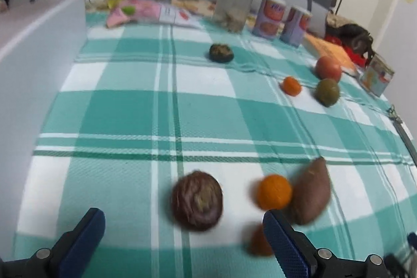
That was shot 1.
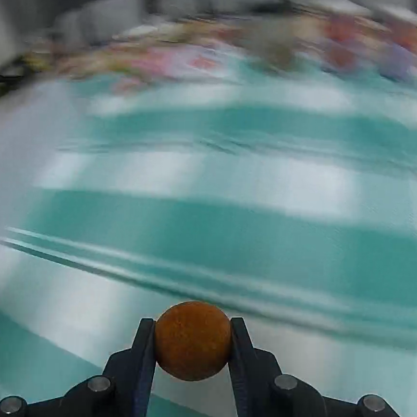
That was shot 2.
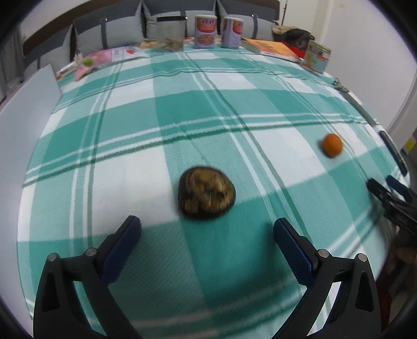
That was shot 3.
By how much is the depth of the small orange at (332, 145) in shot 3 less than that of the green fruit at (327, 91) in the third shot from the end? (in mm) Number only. 119
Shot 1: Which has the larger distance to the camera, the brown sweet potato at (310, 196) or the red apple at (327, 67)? red apple
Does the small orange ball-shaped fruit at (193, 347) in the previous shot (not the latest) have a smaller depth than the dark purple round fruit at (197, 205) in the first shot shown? Yep
